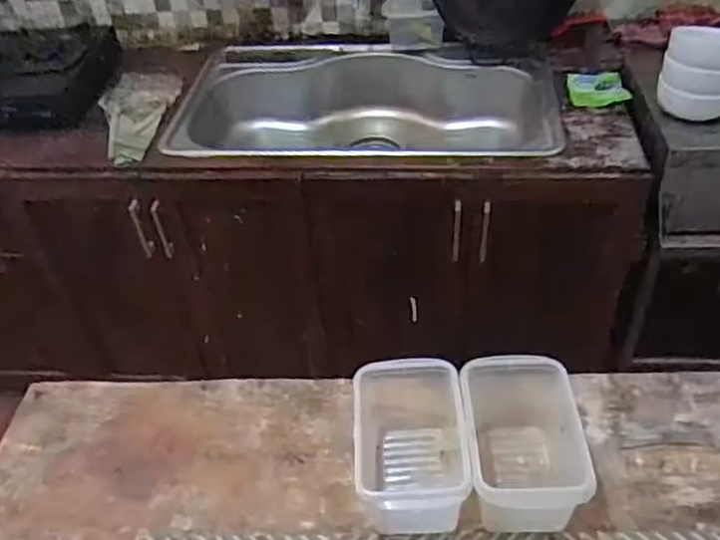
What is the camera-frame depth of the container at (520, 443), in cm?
65.6
